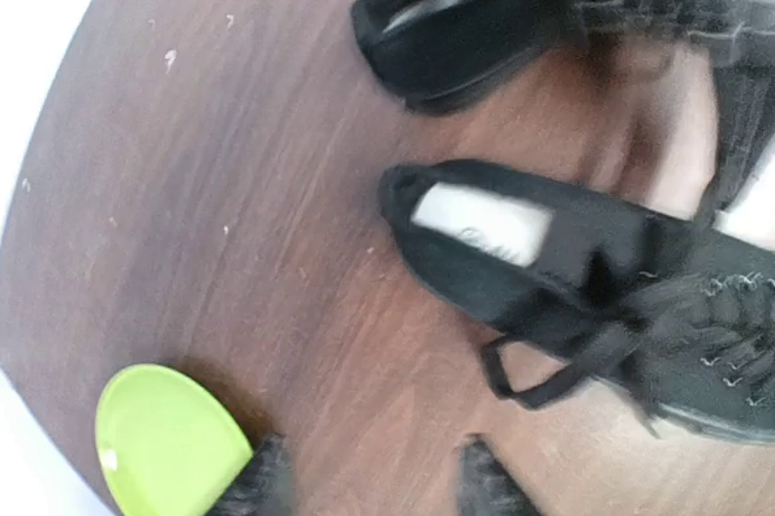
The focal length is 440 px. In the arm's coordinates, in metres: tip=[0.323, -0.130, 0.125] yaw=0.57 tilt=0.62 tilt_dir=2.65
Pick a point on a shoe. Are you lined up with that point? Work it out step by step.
Shoe: pixel (651, 302)
Going straight down, the gripper lands at: (453, 361)
Offset right in the picture ≈ 0.078 m
Offset up in the picture ≈ 0.032 m
Picture right, in the arm's axes = (cos(yaw), sin(yaw)) = (cos(0.57), sin(0.57)) = (0.842, 0.540)
Picture up, in the arm's axes = (-sin(yaw), cos(yaw)) = (-0.540, 0.842)
Move = offset right × picture right + offset up × picture up = 0.078 × (0.842, 0.540) + 0.032 × (-0.540, 0.842) = (0.048, 0.069) m
Goal = tip + move = (0.323, -0.130) + (0.048, 0.069) = (0.371, -0.061) m
Distance to move = √(0.048² + 0.069²) = 0.084 m
Lined up (within 0.02 m)? 0.084 ≥ 0.02, so no
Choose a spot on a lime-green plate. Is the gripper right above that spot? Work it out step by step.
Lime-green plate: pixel (171, 448)
Going straight down, the gripper lands at: (453, 361)
Offset right in the picture ≈ -0.182 m
Offset up in the picture ≈ -0.079 m
Picture right, in the arm's axes = (cos(yaw), sin(yaw)) = (cos(0.57), sin(0.57)) = (0.842, 0.540)
Picture up, in the arm's axes = (-sin(yaw), cos(yaw)) = (-0.540, 0.842)
Move = offset right × picture right + offset up × picture up = -0.182 × (0.842, 0.540) + (-0.079) × (-0.540, 0.842) = (-0.111, -0.165) m
Goal = tip + move = (0.323, -0.130) + (-0.111, -0.165) = (0.212, -0.295) m
Distance to move = √((-0.111)² + (-0.165)²) = 0.199 m
Lined up (within 0.02 m)? 0.199 ≥ 0.02, so no
